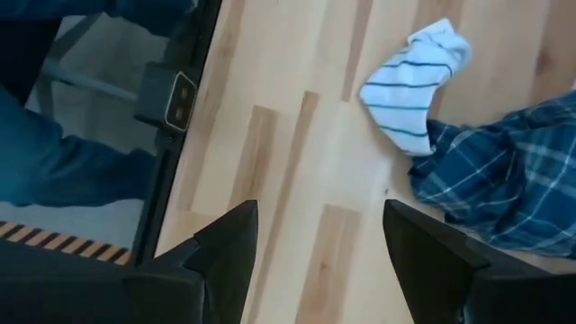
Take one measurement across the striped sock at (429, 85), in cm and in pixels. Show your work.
Actual size ≈ 10.3 cm
Endpoints: (383, 132), (469, 45)
Apparent size = √((469 − 383)² + (132 − 45)²) = 122 px
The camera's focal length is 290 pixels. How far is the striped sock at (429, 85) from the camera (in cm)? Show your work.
Depth = focal length × actual size / apparent size = 290 × 10.3 / 122 = 24.5 cm
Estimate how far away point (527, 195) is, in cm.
19.7
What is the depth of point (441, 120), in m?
0.287
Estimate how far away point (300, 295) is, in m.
0.275
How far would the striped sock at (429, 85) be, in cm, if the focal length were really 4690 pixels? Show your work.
Depth = focal length × actual size / apparent size = 4690 × 10.3 / 122 = 396.0 cm
